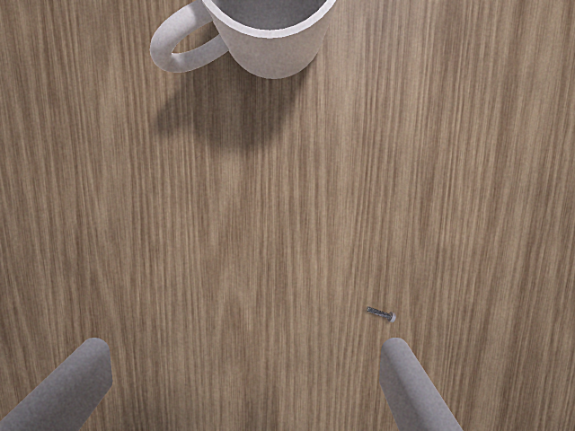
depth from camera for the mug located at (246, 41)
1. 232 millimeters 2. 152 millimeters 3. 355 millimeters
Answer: 2
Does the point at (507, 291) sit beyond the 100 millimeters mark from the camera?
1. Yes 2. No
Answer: 1
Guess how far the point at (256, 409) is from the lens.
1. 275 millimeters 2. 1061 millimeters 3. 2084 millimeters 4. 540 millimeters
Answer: 1
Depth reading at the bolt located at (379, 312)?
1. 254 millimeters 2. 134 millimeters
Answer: 1
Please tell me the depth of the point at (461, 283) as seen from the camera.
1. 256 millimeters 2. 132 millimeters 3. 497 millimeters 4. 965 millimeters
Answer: 1
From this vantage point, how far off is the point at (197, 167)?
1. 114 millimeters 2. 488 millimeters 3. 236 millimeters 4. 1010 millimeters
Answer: 3
